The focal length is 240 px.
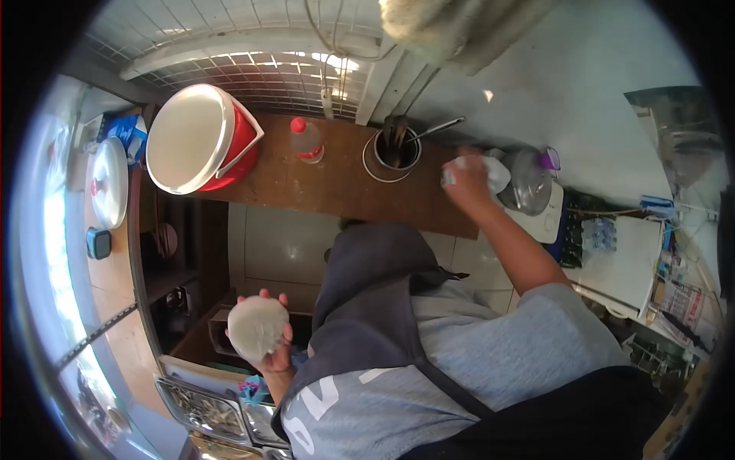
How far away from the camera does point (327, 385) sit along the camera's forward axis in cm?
14.9

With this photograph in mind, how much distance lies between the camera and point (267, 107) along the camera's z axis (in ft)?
2.141

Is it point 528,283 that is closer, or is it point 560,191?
point 528,283

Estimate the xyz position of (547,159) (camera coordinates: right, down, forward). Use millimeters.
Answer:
(662, -330, 687)

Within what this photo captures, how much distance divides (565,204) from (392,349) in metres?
1.443

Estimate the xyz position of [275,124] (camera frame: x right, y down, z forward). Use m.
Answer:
(-0.339, -0.409, 0.669)

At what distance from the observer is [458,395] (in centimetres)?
12.0

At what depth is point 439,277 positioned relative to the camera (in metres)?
0.308

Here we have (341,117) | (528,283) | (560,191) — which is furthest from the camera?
(560,191)

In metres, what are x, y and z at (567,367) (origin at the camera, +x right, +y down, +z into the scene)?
(0.122, 0.078, 0.097)

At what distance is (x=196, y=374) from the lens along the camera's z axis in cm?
49.0

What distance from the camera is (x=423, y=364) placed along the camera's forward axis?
0.469 feet

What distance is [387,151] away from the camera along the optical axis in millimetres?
678

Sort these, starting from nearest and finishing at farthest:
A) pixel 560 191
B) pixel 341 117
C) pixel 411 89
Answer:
1. pixel 411 89
2. pixel 341 117
3. pixel 560 191

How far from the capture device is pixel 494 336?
0.138 metres

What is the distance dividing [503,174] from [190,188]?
29.04 inches

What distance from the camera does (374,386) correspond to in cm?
13.4

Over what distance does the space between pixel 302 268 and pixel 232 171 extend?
0.666 metres

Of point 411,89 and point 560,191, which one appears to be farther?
point 560,191

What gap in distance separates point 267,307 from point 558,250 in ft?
4.681

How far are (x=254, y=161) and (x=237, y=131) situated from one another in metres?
0.196

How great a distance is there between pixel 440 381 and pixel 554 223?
1.226m
